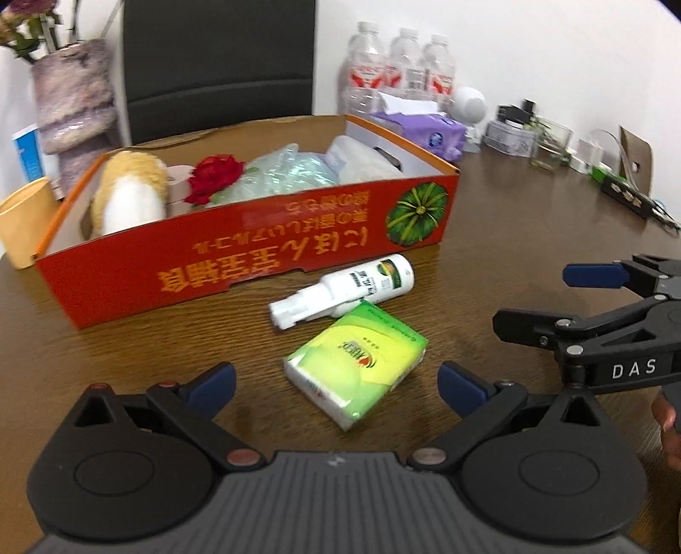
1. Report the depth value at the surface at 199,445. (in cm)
The estimated depth of the surface at 199,445 from the camera is 6.2 centimeters.
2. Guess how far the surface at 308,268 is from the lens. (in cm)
Along the camera's viewing axis, the surface at 308,268 is 23.8 centimeters out.
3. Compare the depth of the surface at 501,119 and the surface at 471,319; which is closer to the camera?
Checking the surface at 501,119 against the surface at 471,319, the one with less depth is the surface at 471,319.
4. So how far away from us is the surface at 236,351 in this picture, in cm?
As far as I can tell, the surface at 236,351 is 18.4 centimeters from the camera.
